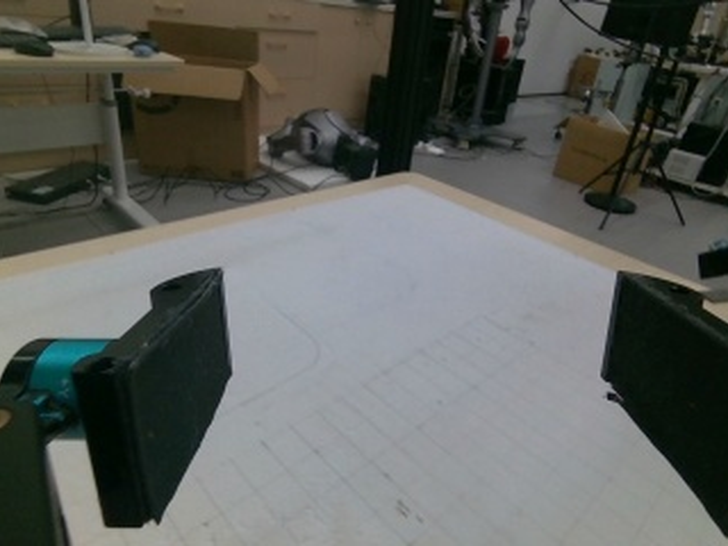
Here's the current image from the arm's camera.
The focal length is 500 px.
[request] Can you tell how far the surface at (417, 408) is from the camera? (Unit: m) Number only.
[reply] 0.31
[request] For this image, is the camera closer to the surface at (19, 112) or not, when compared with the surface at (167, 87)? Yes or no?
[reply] yes
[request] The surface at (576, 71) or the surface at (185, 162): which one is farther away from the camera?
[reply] surface at (576, 71)
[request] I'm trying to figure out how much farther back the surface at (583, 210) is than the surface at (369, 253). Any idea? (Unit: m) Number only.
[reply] 2.04
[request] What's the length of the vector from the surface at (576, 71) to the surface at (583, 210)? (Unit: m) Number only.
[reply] 2.67
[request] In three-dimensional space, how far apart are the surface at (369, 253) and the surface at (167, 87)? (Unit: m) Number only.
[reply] 1.96
